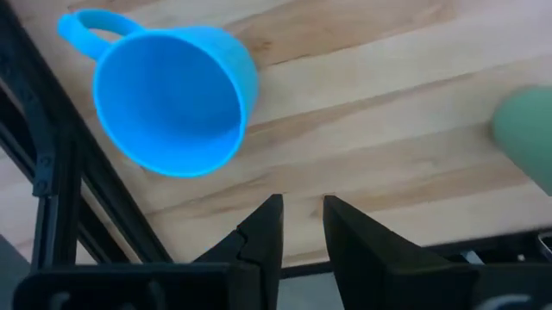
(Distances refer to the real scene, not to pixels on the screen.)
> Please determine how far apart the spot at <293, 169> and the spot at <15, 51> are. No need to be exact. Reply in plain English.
Taking depth into account, the spot at <293, 169> and the spot at <15, 51> are 27 cm apart.
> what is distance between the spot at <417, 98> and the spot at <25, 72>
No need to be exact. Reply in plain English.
The estimated distance from the spot at <25, 72> to the spot at <417, 98> is 36 cm.
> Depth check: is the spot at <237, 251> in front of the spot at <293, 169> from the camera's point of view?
Yes
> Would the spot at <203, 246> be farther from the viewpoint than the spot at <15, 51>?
Yes
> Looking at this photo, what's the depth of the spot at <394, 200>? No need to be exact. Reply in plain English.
From where the picture was taken, the spot at <394, 200> is about 33 cm away.
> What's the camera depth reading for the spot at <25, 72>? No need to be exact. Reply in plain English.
The depth of the spot at <25, 72> is 24 cm.
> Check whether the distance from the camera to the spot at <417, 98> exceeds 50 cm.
No
